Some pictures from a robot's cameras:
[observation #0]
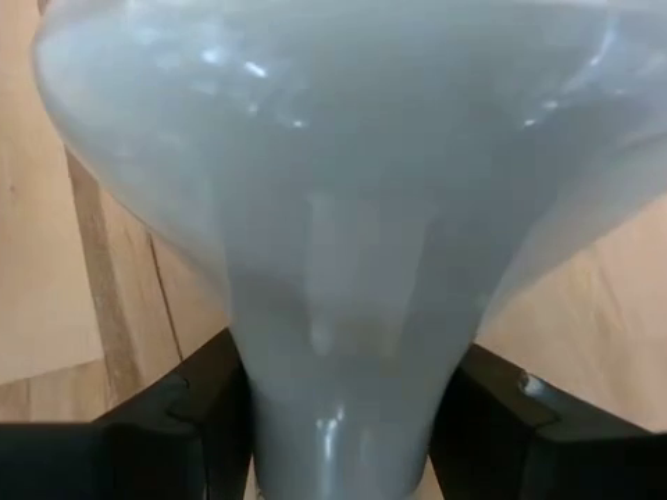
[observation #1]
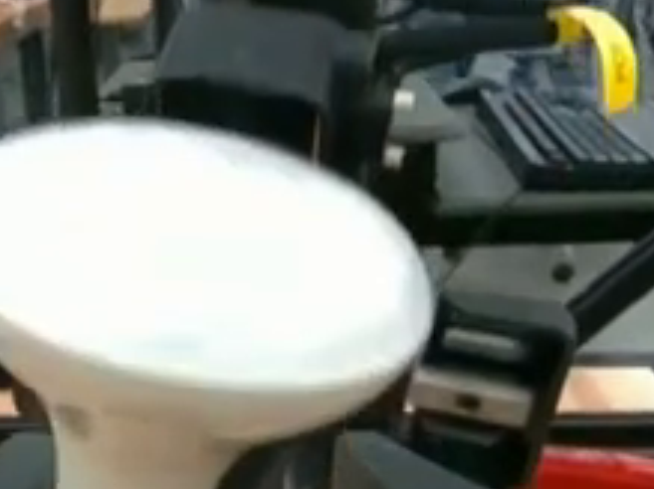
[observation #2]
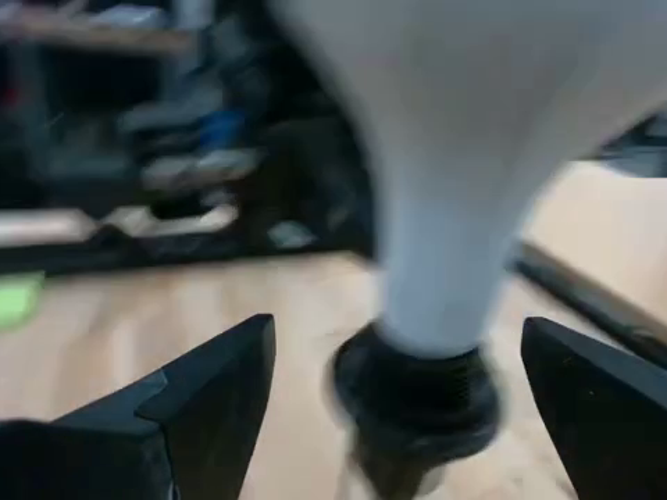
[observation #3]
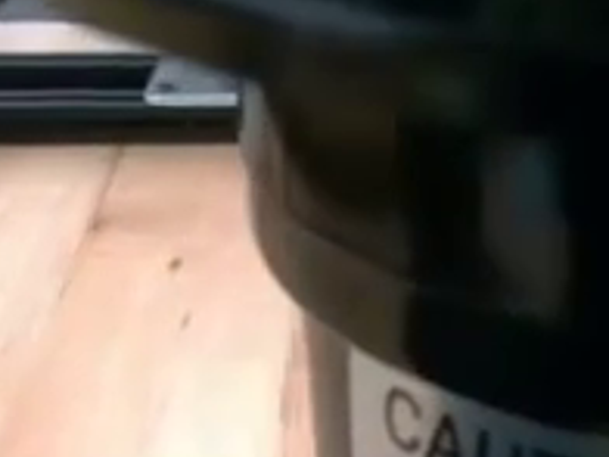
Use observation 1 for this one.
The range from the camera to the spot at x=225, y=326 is 0.17 m.
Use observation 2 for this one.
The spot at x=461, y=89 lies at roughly 0.07 m from the camera.
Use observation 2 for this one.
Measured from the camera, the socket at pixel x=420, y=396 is 0.11 m away.
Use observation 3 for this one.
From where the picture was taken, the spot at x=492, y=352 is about 0.06 m away.
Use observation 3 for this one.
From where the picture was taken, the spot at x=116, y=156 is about 0.44 m away.
